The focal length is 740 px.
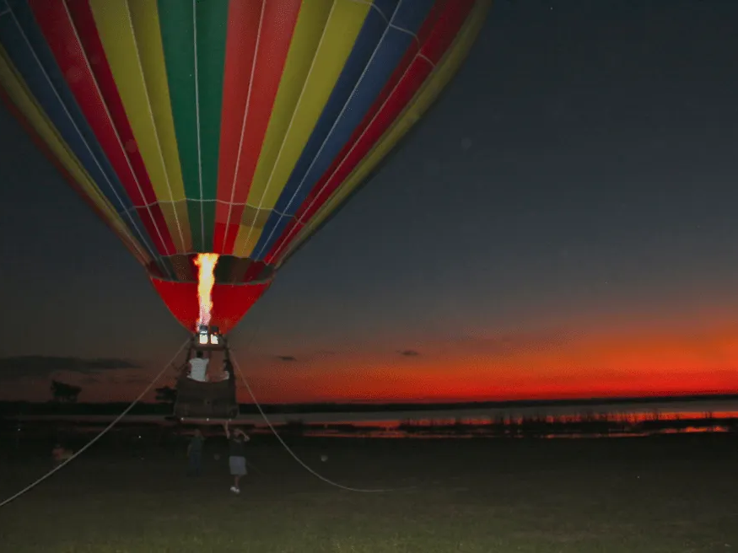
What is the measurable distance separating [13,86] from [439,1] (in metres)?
4.80

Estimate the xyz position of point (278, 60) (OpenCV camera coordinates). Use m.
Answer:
(-0.97, -2.32, 7.89)

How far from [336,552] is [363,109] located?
4.84 m

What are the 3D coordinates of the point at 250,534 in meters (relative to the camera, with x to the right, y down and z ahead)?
(-1.26, 2.74, 7.82)

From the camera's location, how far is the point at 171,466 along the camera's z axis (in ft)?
51.1

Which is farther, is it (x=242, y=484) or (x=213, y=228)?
(x=242, y=484)

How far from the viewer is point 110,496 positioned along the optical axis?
1078cm

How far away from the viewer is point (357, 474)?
1413cm

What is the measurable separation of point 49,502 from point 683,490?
901cm

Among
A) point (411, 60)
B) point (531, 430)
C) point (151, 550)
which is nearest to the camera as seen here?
point (151, 550)

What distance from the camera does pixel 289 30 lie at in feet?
25.2

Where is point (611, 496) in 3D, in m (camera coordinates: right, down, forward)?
(3.35, 3.04, 10.17)

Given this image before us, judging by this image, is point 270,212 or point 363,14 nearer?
point 363,14

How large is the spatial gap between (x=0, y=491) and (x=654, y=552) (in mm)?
9788

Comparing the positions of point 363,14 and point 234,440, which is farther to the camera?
point 234,440

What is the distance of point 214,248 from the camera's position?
29.2 ft

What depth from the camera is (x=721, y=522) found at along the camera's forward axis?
8.15 metres

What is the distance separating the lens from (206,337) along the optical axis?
8.64 metres

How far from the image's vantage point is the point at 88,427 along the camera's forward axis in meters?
39.2

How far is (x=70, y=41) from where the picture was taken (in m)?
7.56

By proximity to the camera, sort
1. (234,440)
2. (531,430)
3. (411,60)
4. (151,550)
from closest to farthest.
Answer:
(151,550), (411,60), (234,440), (531,430)

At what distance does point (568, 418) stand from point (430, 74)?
39.0 m

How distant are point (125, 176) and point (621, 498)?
302 inches
